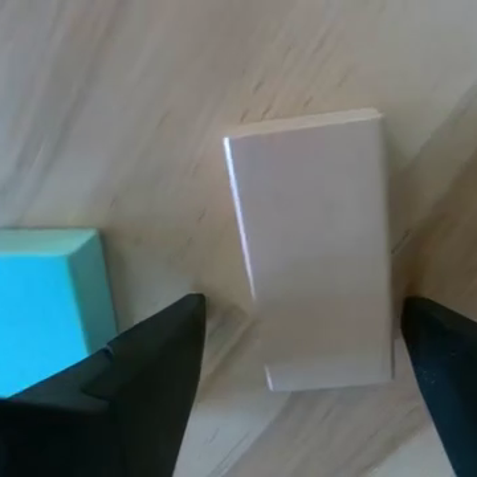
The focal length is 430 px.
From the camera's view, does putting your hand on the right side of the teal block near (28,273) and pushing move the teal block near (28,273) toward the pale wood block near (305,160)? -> no
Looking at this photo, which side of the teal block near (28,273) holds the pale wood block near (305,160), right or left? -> right
